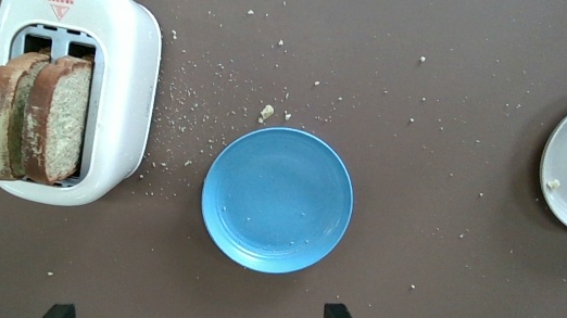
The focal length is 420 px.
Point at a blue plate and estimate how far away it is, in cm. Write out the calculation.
Location: (278, 198)
Opposite edges: (202, 200), (352, 200)
Size in the image = 352 - 202 = 150 px
True size ≈ 19.5 cm
Distance from the camera = focal length * true size / size in the image = 420 * 19.5 / 150 = 54.6 cm
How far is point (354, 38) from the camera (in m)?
0.54
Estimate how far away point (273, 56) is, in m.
0.54
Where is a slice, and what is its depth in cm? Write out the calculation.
Location: (58, 99)
Opposite edges: (45, 182), (64, 57)
Size in the image = sqrt((64 - 45)^2 + (182 - 57)^2) = 126 px
True size ≈ 10.6 cm
Distance from the camera = focal length * true size / size in the image = 420 * 10.6 / 126 = 35.3 cm
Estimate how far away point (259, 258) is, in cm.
57.1
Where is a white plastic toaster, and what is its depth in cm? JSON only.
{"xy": [70, 13], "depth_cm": 37.6}
